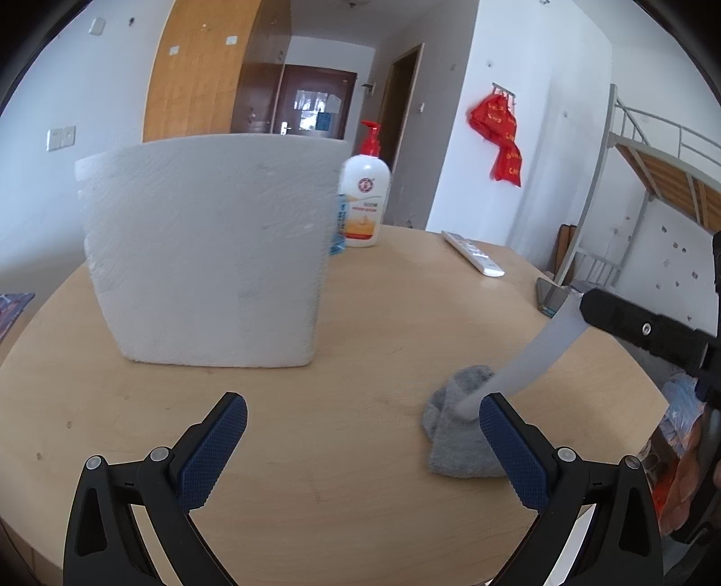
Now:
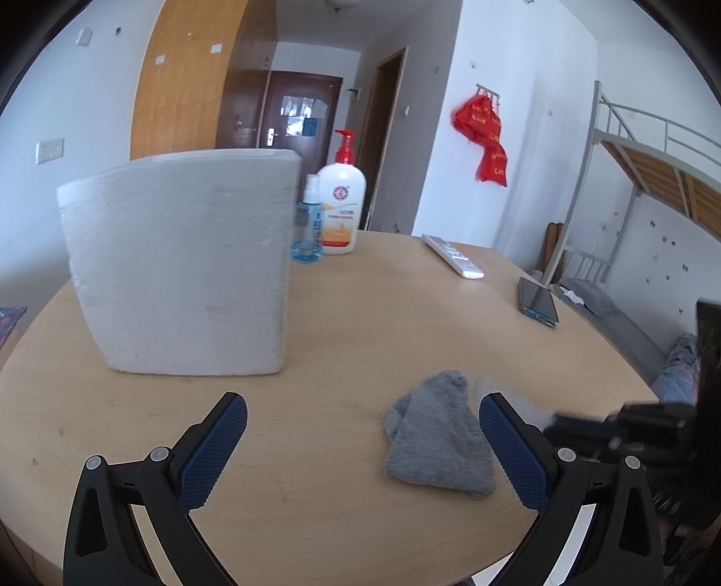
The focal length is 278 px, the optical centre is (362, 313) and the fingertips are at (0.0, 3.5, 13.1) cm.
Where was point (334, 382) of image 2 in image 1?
[365, 375]
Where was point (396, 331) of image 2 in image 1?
[423, 325]
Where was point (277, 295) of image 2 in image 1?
[315, 283]
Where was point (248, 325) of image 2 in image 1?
[281, 314]
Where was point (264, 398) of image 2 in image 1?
[292, 392]
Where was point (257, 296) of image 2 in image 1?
[293, 283]
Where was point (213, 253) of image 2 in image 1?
[249, 235]
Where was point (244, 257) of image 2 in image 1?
[283, 241]
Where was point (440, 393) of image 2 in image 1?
[471, 388]
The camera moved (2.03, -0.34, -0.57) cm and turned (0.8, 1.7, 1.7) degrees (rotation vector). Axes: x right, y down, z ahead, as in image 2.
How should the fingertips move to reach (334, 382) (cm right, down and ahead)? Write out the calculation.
Match in image 1: (365, 375)
Lens distortion: small
With the camera's turn undone = (365, 375) rotated by (-0.8, -1.7, -1.7) degrees = (359, 379)
Shift in x = 359 - 334 = 25 px
Pixels from centre = 359 - 362 = -3 px
Depth = (focal length * move right - pixels from centre * move ahead) / shift = (278 * 2.03 - (-3) * (-0.57)) / 25 = (564.34 - 1.71) / 25 = 562.63 / 25 = 22.5 cm
Right of the camera = (x - centre x) * depth / focal length = (334 - 362) * 22.5 / 278 = -2.3 cm
Down from the camera = (y - centre y) * depth / focal length = (382 - 313) * 22.5 / 278 = 5.6 cm
Offset = (right, down, depth) - fingertips = (-2.3, 5.6, 22.5) - (0.0, 3.5, 13.1) = (-2.3, 2.1, 9.4) cm
Between the fingers? no
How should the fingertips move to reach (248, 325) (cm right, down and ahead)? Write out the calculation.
Match in image 1: (281, 314)
Lens distortion: too large to triangulate
Depth ~ 17.8 cm
Right of the camera ~ -7.7 cm
Down from the camera ~ 0.8 cm
Offset = (right, down, depth) - fingertips = (-7.7, 0.8, 17.8) - (0.0, 3.5, 13.1) = (-7.7, -2.7, 4.7) cm
Between the fingers? no
